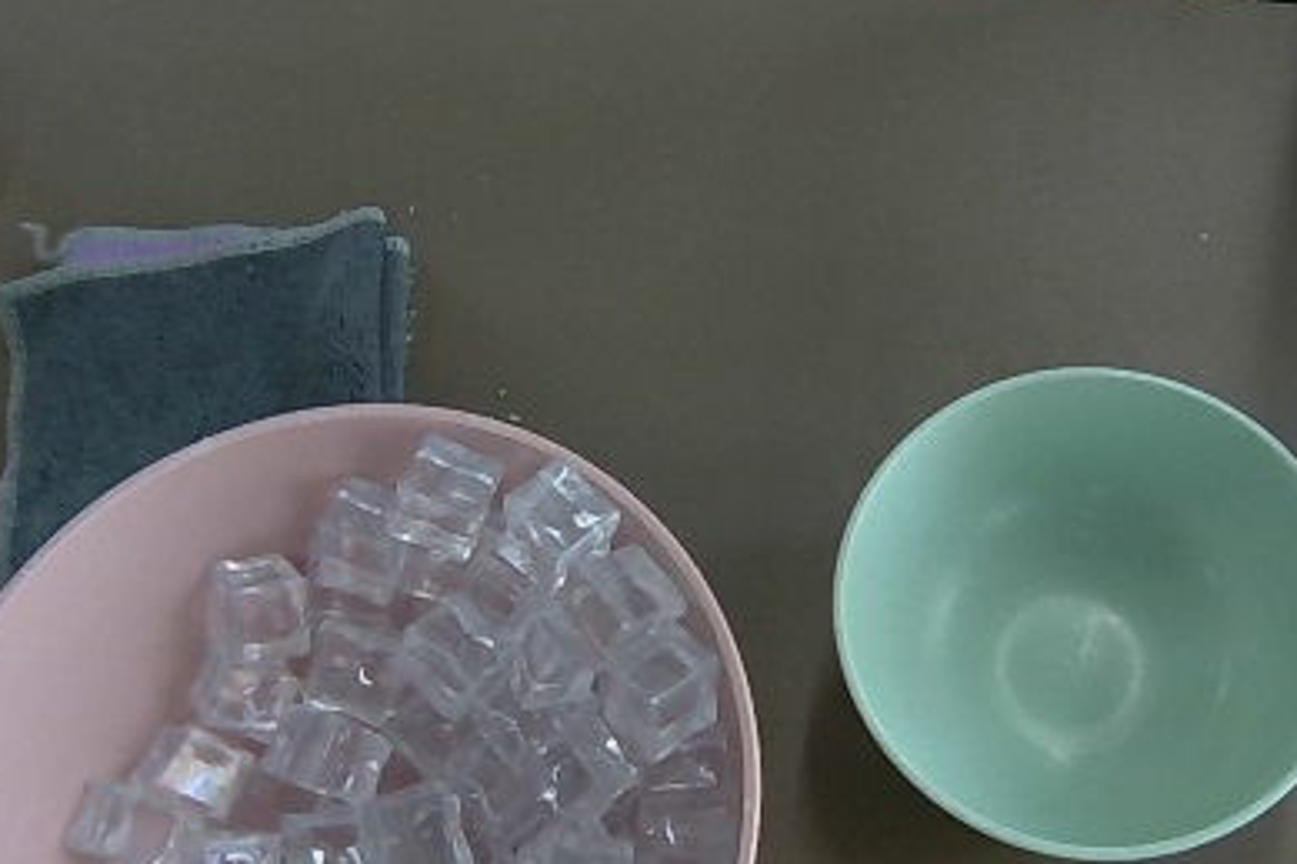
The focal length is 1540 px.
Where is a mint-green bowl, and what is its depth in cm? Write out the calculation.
Position in the image: (1101, 608)
Opposite edges: (1096, 368), (1096, 858)
Size in the image = 858 - 368 = 490 px
Physical size ~ 13.2 cm
Depth = focal length * physical size / size in the image = 1540 * 13.2 / 490 = 41.5 cm
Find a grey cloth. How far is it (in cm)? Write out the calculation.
Position in the image: (168, 338)
Opposite edges: (7, 422), (400, 240)
Size in the image = sqrt((400 - 7)**2 + (422 - 240)**2) = 433 px
Physical size ~ 13.6 cm
Depth = focal length * physical size / size in the image = 1540 * 13.6 / 433 = 48.4 cm
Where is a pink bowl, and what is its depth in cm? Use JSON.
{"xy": [78, 658], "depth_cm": 39.1}
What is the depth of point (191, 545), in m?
0.401
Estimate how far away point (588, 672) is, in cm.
37.4
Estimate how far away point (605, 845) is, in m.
0.379
